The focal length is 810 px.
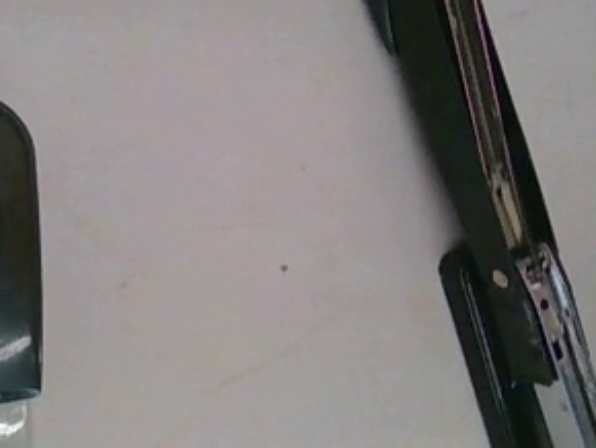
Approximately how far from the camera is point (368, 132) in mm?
272

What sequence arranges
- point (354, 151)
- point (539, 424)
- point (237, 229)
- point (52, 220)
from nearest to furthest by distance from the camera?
point (52, 220) → point (237, 229) → point (354, 151) → point (539, 424)

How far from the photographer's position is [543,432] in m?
0.295

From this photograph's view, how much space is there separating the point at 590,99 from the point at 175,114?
17.7 centimetres

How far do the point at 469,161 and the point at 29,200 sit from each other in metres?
0.155

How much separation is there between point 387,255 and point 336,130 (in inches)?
1.84

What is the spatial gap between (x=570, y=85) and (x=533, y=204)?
7.2 centimetres

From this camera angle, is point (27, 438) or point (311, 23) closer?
point (27, 438)

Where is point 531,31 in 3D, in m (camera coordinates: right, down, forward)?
(0.084, -0.071, 0.310)

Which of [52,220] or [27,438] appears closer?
[27,438]

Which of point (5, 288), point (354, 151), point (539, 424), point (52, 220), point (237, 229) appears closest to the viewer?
point (5, 288)

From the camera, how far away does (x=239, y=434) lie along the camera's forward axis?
0.823 feet

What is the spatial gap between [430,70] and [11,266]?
0.519 ft

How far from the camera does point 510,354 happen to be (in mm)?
285

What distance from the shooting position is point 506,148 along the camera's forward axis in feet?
0.879

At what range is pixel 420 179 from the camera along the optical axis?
0.285 meters

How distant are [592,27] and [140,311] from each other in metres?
0.211

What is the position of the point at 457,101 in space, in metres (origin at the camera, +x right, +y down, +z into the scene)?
(0.049, -0.038, 0.261)

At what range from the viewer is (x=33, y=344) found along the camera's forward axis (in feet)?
0.529

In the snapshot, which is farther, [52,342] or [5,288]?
[52,342]

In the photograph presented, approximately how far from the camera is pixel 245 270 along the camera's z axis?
24.9 cm

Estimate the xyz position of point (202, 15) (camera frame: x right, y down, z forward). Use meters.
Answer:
(-0.028, -0.061, 0.236)

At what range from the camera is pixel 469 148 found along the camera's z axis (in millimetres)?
265
